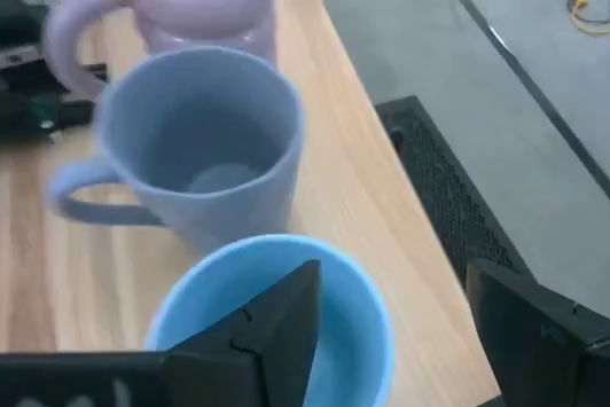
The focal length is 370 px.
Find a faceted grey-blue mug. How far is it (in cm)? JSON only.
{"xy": [198, 124], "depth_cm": 21.1}
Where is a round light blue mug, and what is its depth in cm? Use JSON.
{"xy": [349, 284], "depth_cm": 15.2}
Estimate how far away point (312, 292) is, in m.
0.09
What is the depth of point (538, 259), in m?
1.45
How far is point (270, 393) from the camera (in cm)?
6.3
